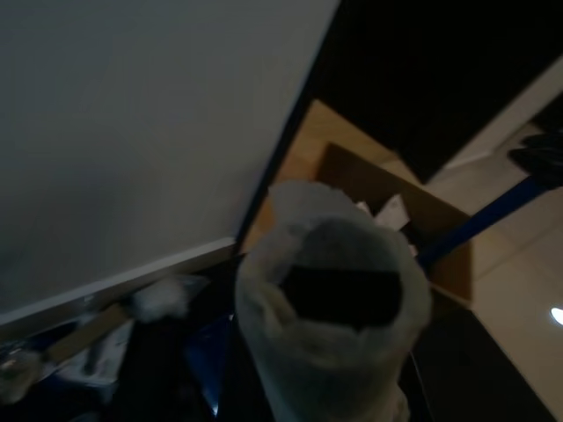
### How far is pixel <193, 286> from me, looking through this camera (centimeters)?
66.6 centimetres

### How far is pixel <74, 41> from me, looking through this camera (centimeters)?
28.0 centimetres

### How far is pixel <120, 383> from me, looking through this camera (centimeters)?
57.5 centimetres

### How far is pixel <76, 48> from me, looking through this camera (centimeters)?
28.5 centimetres

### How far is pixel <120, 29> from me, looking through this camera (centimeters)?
29.0 centimetres

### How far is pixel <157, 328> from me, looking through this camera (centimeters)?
63.2 centimetres

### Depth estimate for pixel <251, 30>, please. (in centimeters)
35.8 centimetres

